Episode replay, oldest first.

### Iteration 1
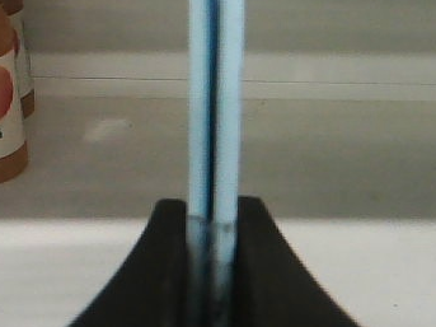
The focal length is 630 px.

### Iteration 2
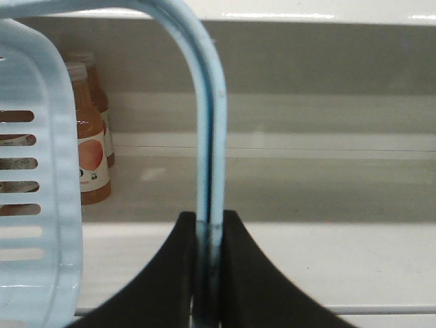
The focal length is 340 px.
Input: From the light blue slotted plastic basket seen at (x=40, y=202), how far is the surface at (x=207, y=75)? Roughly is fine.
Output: ~182 mm
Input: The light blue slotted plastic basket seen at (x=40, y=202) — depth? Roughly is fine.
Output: ~227 mm
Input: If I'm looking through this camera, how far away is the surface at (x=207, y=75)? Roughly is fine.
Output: ~97 mm
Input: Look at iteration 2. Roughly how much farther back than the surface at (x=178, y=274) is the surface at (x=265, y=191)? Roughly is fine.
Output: ~466 mm
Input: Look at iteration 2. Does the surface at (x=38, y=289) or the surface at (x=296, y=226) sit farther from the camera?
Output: The surface at (x=296, y=226)
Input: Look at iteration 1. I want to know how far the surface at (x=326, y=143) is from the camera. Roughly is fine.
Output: ~584 mm
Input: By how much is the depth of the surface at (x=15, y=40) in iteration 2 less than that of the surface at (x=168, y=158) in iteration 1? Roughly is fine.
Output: 373 mm
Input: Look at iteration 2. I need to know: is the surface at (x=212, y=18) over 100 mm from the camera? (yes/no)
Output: Yes
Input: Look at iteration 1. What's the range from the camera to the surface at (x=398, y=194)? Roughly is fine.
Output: ~520 mm
